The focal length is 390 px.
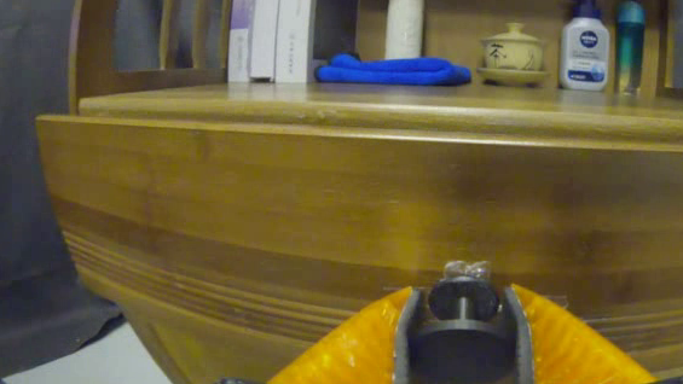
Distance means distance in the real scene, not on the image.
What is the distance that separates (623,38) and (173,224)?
1.727ft

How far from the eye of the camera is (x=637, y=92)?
37.5 cm

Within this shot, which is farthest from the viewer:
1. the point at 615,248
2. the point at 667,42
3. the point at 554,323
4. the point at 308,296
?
the point at 667,42

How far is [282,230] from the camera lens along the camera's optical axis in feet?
0.577

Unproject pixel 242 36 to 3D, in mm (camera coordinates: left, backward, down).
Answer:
(117, -376, -179)

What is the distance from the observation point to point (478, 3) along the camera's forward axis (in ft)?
1.373

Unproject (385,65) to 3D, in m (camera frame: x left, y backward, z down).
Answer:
(-0.038, -0.359, -0.139)

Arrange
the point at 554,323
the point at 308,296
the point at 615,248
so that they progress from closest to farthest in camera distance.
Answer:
the point at 554,323 < the point at 615,248 < the point at 308,296

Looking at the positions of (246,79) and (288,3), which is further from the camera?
(246,79)

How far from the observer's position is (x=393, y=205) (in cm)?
15.7

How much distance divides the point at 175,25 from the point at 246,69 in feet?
0.335

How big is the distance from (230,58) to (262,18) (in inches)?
2.43

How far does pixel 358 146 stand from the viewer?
154 millimetres

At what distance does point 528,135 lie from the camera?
0.138 meters

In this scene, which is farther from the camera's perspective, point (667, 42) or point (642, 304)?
point (667, 42)

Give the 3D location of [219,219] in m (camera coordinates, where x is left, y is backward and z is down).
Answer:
(0.061, -0.186, 0.017)

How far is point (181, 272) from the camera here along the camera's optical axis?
0.680ft

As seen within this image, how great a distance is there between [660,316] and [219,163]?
0.743ft

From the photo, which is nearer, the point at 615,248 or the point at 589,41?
the point at 615,248

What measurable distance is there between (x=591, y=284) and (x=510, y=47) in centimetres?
32.5

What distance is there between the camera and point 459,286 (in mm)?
130

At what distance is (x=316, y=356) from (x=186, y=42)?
346 mm

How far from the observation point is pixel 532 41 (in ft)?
1.148
